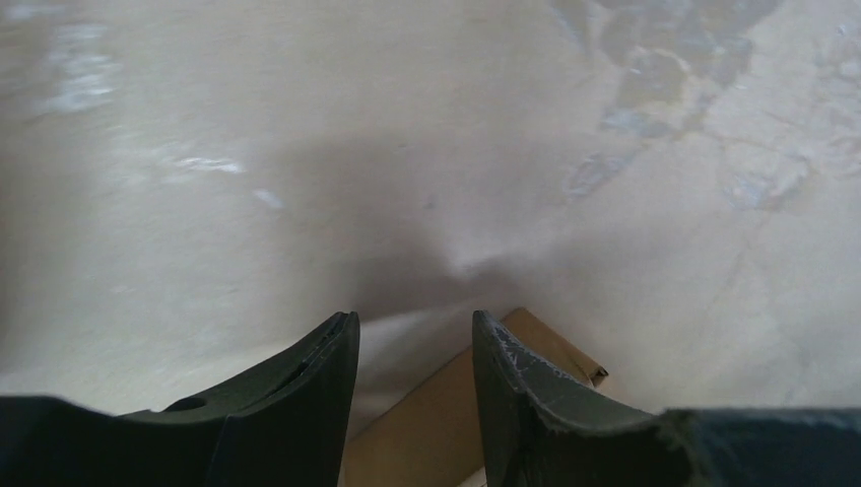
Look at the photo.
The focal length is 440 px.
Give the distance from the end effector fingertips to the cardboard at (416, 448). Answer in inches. 1.8 in.
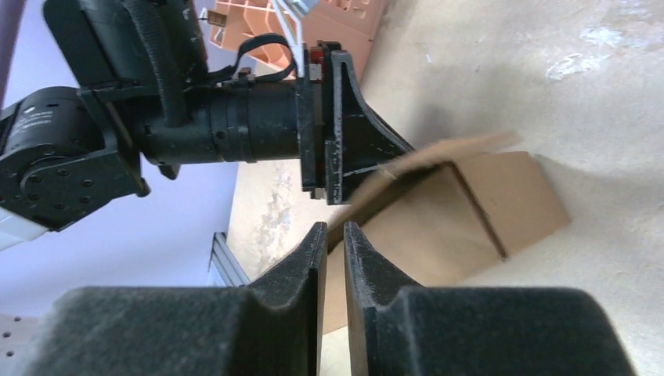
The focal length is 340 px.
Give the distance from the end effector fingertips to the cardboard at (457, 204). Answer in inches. 2.3 in.
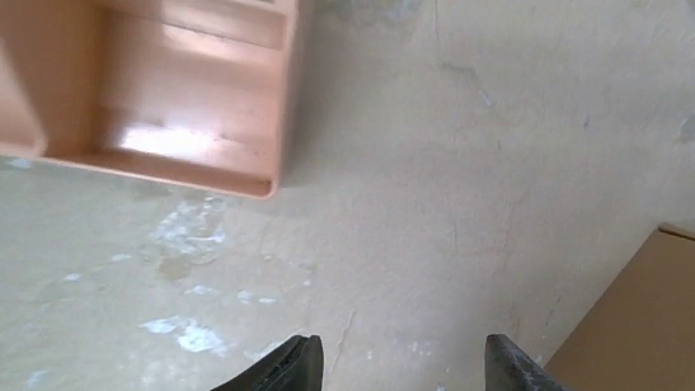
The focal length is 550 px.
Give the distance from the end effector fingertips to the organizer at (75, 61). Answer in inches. 6.7 in.
